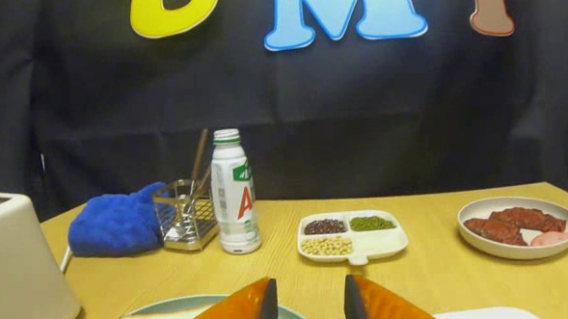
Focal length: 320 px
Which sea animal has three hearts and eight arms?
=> An octopus
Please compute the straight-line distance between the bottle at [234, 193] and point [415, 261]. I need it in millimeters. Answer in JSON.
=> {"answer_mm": 288}
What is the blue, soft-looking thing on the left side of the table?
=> It looks like a bunched-up blue cloth or towel.
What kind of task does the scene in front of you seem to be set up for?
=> Handling or preparing food
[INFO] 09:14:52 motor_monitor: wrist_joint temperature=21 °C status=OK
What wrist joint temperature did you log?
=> The logged wrist joint temperature was 21 °C.
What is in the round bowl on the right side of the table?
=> Reddish, meat-like pieces
